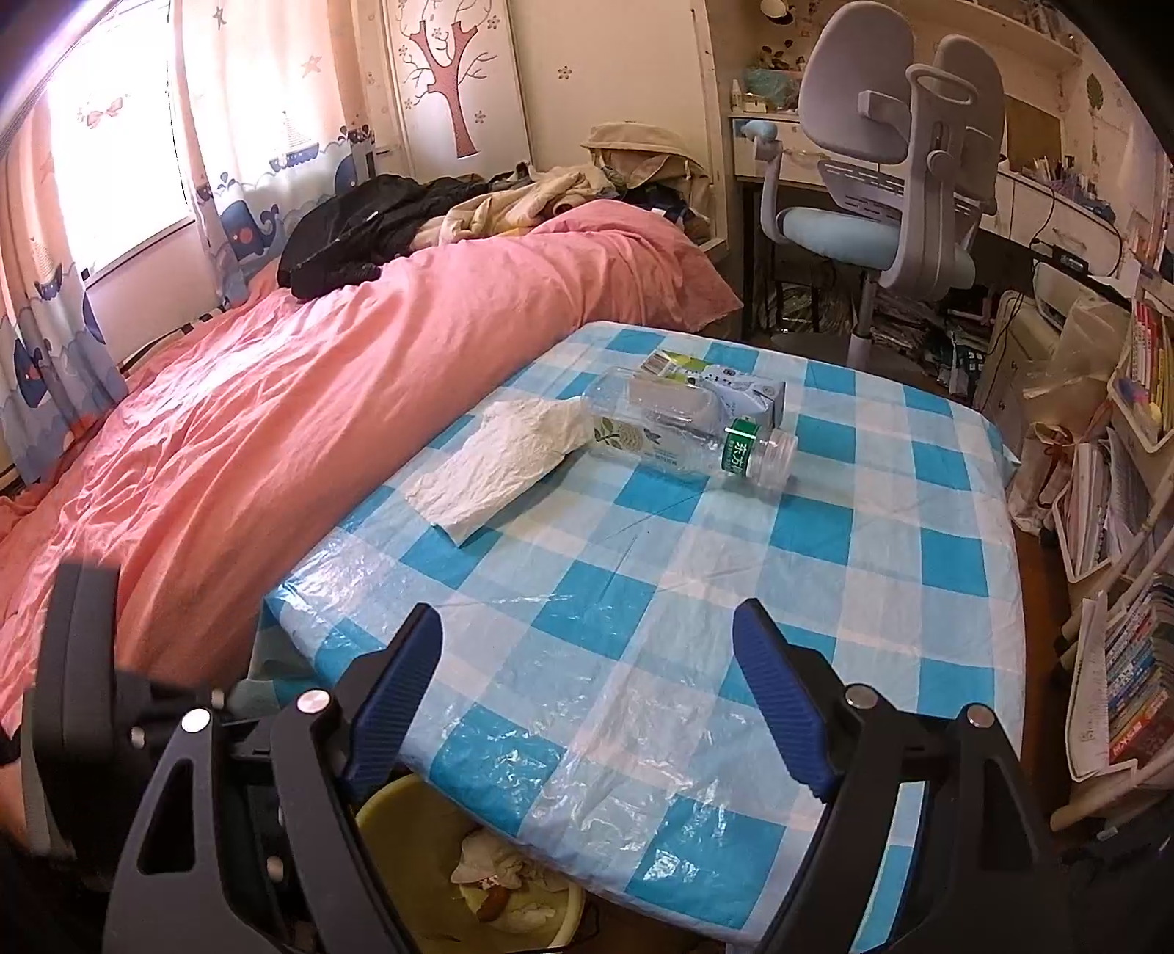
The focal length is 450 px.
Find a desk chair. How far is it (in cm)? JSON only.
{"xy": [880, 183], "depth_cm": 48.7}
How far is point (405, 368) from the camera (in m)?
0.426
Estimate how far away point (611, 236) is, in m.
0.703
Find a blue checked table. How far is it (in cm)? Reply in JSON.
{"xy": [660, 587], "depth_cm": 26.3}
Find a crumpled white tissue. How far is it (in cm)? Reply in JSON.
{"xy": [507, 458], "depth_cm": 32.8}
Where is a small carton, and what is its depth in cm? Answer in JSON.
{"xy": [734, 386], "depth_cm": 33.9}
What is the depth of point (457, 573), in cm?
28.5
